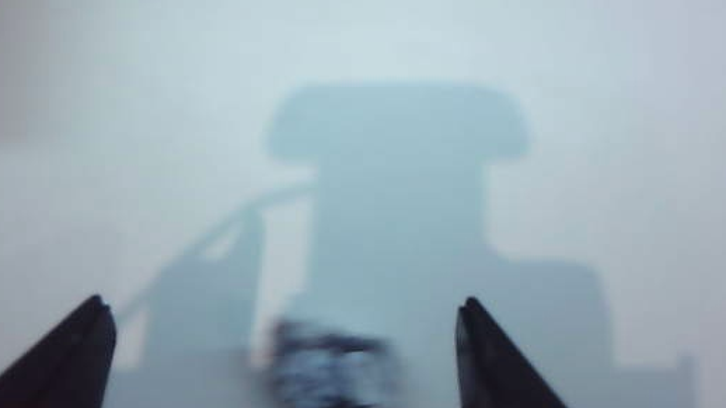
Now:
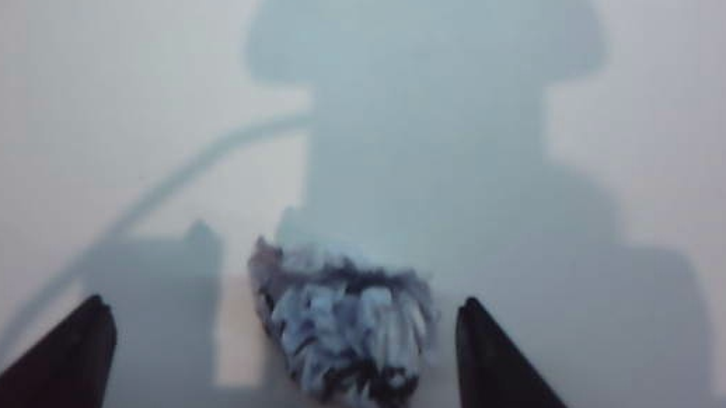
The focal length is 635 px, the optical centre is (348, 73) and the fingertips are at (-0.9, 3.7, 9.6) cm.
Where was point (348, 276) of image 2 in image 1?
[338, 342]
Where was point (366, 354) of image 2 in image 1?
[348, 396]
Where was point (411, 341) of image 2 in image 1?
[382, 387]
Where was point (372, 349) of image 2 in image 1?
[353, 393]
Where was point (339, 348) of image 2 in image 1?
[329, 394]
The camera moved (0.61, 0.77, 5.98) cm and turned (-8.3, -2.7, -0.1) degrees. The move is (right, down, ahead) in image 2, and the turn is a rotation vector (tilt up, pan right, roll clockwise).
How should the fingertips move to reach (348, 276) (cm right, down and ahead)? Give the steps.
In image 1: (338, 342)
Lens distortion: small
Without the rotation = (338, 342) rotated by (8.3, 2.7, 0.1) degrees = (367, 239)
Parallax in y = 239 - 276 = -37 px
Pixels from centre = 239 - 73 = 166 px
Depth = (focal length * move down - pixels from centre * move ahead) / parallax = (635 * 0.77 - 166 * 5.98) / (-37) = (488.95 - 992.68) / (-37) = -503.73 / (-37) = 13.6 cm
Right of the camera = (x - centre x) * depth / focal length = (348 - 348) * 13.6 / 635 = 0.0 cm
Down from the camera = (y - centre y) * depth / focal length = (276 - 73) * 13.6 / 635 = 4.3 cm
From the fingertips = (right, down, depth) - fingertips = (0.0, 4.3, 13.6) - (-0.9, 3.7, 9.6) = (0.9, 0.6, 4.0) cm
Between the fingers? no
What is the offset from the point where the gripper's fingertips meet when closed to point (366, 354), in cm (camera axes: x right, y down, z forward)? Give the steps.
In image 1: (348, 396)
Lens distortion: small
Without the rotation = (348, 396) rotated by (8.3, 2.7, 0.1) degrees = (377, 288)
Parallax in y = 288 - 354 = -66 px
Pixels from centre = 288 - 73 = 215 px
Depth = (focal length * move down - pixels from centre * move ahead) / parallax = (635 * 0.77 - 215 * 5.98) / (-66) = (488.95 - 1285.7) / (-66) = -796.75 / (-66) = 12.1 cm
Right of the camera = (x - centre x) * depth / focal length = (366 - 348) * 12.1 / 635 = 0.3 cm
Down from the camera = (y - centre y) * depth / focal length = (354 - 73) * 12.1 / 635 = 5.4 cm
From the fingertips = (right, down, depth) - fingertips = (0.3, 5.4, 12.1) - (-0.9, 3.7, 9.6) = (1.2, 1.7, 2.5) cm
Between the fingers? no
